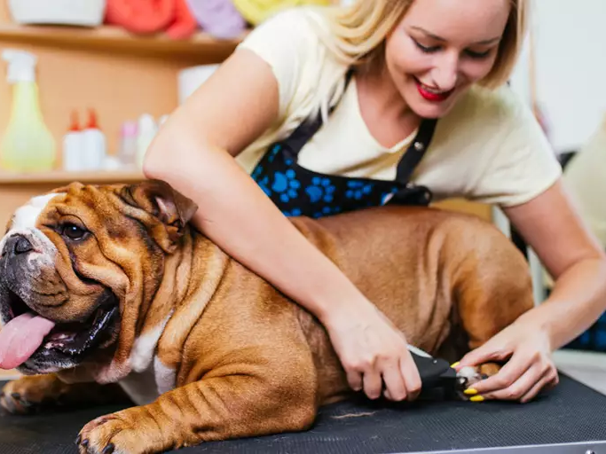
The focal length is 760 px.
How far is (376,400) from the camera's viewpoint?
1.37m

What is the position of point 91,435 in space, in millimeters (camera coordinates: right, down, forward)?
(-283, 280, 1003)

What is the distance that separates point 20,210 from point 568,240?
1.09 meters

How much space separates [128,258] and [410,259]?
0.60 meters

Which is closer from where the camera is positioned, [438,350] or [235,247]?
[235,247]

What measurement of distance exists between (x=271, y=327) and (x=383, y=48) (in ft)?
2.11

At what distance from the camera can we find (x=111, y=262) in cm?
117

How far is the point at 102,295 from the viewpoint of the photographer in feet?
3.76

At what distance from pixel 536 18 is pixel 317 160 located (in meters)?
1.40

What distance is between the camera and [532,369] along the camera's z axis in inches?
53.7

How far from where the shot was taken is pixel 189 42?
294 cm

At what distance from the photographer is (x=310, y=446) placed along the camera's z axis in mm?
1079

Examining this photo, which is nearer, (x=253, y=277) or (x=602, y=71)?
(x=253, y=277)

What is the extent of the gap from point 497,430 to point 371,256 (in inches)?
18.1

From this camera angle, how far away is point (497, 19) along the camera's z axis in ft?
4.45

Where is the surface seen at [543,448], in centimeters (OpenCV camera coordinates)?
(33, 30, 105)

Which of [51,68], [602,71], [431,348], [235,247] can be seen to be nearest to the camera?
[235,247]

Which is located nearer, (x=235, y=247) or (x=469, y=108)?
(x=235, y=247)

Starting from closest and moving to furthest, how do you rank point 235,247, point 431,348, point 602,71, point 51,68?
point 235,247 → point 431,348 → point 602,71 → point 51,68

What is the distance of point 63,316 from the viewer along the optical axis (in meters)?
1.12

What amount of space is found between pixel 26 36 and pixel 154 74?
545 millimetres

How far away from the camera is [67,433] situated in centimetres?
121

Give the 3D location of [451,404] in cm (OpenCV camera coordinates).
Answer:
(26, 32, 135)
